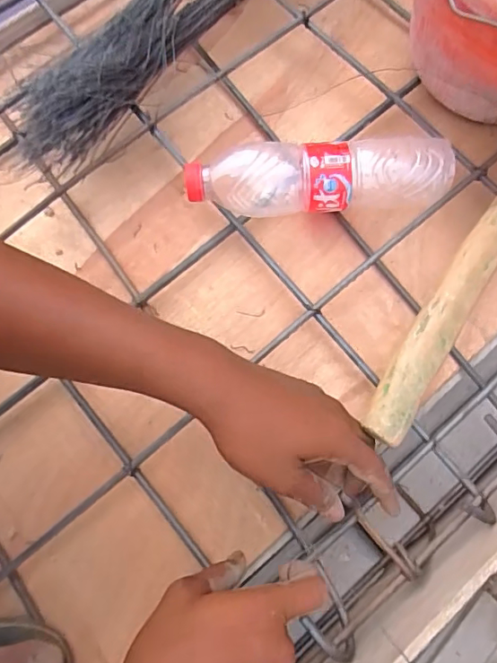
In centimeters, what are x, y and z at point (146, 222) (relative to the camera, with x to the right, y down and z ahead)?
(-9.5, -10.8, 52.0)

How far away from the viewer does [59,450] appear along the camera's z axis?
47.2 cm

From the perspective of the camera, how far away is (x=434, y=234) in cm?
46.0

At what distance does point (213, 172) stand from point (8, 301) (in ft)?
0.68

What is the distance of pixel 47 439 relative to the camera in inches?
18.82

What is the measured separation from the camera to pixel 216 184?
0.45 meters

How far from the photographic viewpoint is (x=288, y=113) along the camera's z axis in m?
0.53

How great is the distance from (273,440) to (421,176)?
259mm

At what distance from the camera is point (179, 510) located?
0.45 meters

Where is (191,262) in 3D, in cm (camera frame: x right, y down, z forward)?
(-4.8, -6.4, 48.5)

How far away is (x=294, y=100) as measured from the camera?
52.3 cm

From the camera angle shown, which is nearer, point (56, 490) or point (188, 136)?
point (56, 490)

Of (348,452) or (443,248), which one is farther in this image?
(443,248)

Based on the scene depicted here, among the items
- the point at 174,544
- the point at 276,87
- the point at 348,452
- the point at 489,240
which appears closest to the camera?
the point at 348,452

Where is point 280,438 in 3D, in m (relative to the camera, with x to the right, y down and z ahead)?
(0.022, 0.065, 0.322)

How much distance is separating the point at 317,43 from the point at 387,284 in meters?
0.27

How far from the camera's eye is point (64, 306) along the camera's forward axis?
0.31 metres

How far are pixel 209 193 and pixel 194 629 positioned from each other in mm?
321

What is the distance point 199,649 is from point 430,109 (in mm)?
494

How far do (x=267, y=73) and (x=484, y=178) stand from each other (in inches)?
10.39

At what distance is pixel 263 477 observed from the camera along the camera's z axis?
337mm

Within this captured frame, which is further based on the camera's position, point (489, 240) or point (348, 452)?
point (489, 240)

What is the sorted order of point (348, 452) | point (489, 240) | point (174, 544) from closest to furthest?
point (348, 452)
point (489, 240)
point (174, 544)
